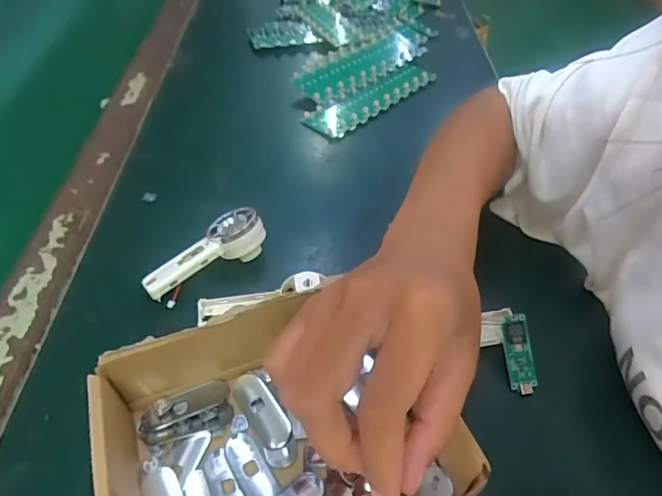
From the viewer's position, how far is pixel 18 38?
0.824 metres

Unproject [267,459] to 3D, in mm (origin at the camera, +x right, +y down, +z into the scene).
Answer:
(-35, 120, 280)

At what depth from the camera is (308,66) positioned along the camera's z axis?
1.823 feet

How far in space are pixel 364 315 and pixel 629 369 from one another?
0.659 ft

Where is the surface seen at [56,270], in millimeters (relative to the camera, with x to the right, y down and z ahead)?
(-198, 16, 369)

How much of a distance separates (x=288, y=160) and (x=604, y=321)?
31.6cm

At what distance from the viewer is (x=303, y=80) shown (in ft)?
1.780

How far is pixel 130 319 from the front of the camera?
13.57 inches

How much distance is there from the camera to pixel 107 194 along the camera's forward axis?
1.389ft

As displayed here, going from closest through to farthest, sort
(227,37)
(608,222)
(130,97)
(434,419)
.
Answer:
(434,419) < (608,222) < (130,97) < (227,37)

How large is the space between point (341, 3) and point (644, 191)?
1.795ft

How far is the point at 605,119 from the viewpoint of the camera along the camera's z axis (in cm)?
28.5

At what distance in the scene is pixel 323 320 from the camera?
208mm

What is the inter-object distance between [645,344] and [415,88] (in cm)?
38.9

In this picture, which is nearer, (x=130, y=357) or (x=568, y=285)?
(x=130, y=357)

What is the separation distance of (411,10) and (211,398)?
63.6 centimetres

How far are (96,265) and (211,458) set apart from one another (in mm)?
179

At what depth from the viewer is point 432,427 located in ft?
0.642

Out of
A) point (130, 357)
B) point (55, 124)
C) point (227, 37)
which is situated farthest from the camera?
point (55, 124)

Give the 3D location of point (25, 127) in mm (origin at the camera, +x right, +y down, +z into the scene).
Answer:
(-564, -223, 950)

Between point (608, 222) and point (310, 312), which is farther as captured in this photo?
point (608, 222)

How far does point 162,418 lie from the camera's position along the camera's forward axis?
0.965 feet

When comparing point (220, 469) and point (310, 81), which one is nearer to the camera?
point (220, 469)
